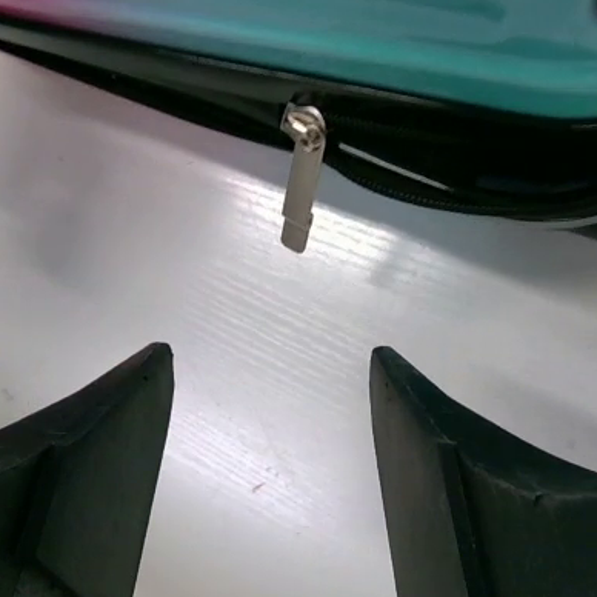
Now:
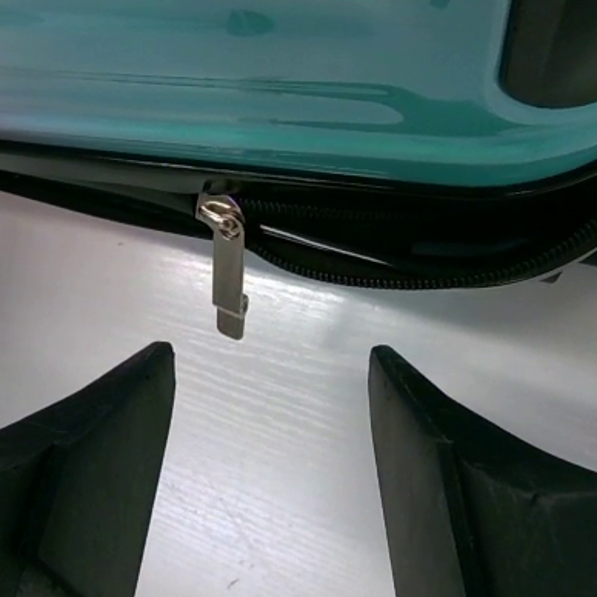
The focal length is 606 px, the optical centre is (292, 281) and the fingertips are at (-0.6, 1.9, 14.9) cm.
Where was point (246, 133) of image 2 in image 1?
[341, 41]
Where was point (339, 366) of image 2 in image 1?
[382, 300]
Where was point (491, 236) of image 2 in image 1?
[551, 175]
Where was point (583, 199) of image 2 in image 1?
out of view
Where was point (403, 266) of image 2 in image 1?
[464, 197]
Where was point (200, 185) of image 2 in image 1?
[289, 95]
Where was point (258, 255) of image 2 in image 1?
[333, 169]
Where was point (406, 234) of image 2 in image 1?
[474, 165]
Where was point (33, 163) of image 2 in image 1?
[129, 61]
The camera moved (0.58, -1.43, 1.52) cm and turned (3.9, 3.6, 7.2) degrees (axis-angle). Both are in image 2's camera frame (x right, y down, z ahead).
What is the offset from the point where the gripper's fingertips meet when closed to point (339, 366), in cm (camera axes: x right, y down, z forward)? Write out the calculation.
Same point in image 1: (382, 300)
Lens distortion: small
Corrected for the turn = (382, 300) rotated by (-3.9, -3.6, -7.2) degrees = (348, 332)
Disparity in y = 332 - 366 = -34 px
Pixels from centre = 332 - 281 = 51 px
Depth = (focal length * move down - pixels from centre * move ahead) / disparity = (606 * (-1.43) - 51 * 1.52) / (-34) = (-866.58 - 77.52) / (-34) = -944.1 / (-34) = 27.8 cm
Right of the camera = (x - centre x) * depth / focal length = (339 - 292) * 27.8 / 606 = 2.2 cm
Down from the camera = (y - centre y) * depth / focal length = (366 - 281) * 27.8 / 606 = 3.9 cm
From the fingertips = (right, down, depth) - fingertips = (2.2, 3.9, 27.8) - (-0.6, 1.9, 14.9) = (2.8, 2.0, 12.9) cm
If I closed now, would that point be between the fingertips? no
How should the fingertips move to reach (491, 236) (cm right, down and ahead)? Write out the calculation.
Same point in image 1: (551, 175)
Lens distortion: small
Corrected for the turn = (551, 175) rotated by (-3.9, -3.6, -7.2) degrees = (493, 191)
Disparity in y = 191 - 236 = -45 px
Pixels from centre = 191 - 281 = -90 px
Depth = (focal length * move down - pixels from centre * move ahead) / disparity = (606 * (-1.43) - (-90) * 1.52) / (-45) = (-866.58 - (-136.8)) / (-45) = -729.78 / (-45) = 16.2 cm
Right of the camera = (x - centre x) * depth / focal length = (491 - 292) * 16.2 / 606 = 5.3 cm
Down from the camera = (y - centre y) * depth / focal length = (236 - 281) * 16.2 / 606 = -1.2 cm
From the fingertips = (right, down, depth) - fingertips = (5.3, -1.2, 16.2) - (-0.6, 1.9, 14.9) = (5.9, -3.1, 1.3) cm
If I closed now, would that point be between the fingertips? no
